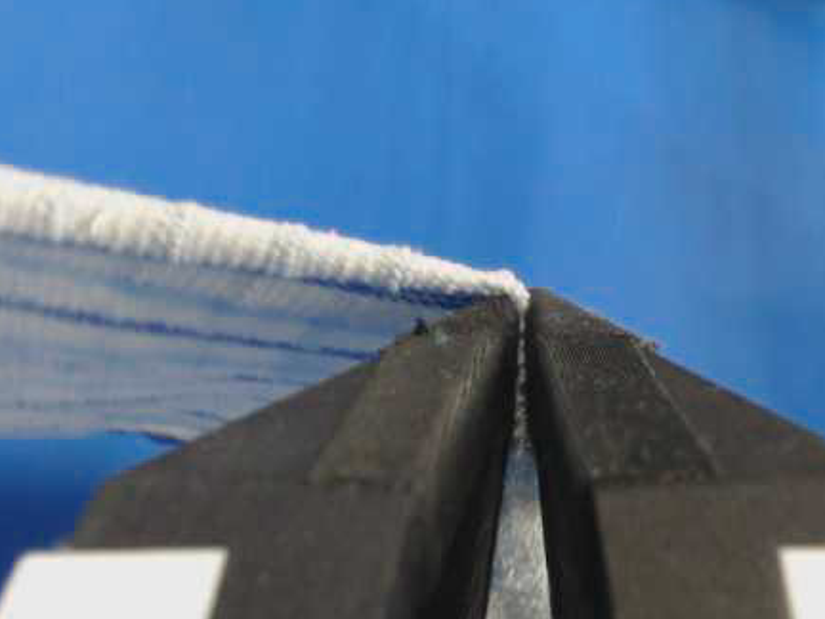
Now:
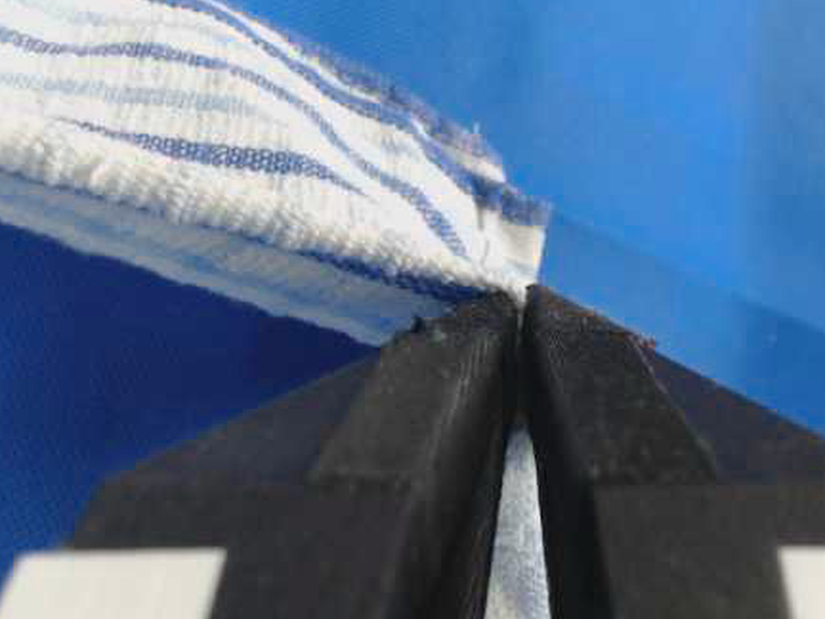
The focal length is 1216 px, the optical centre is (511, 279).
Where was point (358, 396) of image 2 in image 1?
on the gripper
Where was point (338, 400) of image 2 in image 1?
on the gripper
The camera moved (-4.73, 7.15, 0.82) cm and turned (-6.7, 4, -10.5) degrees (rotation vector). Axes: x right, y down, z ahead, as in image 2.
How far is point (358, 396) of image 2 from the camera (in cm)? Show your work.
In image 1: it moves with the camera, so can't triangulate
Estimated depth ≈ 10.3 cm
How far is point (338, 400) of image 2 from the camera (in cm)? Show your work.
In image 1: it moves with the camera, so can't triangulate
Estimated depth ≈ 10.2 cm
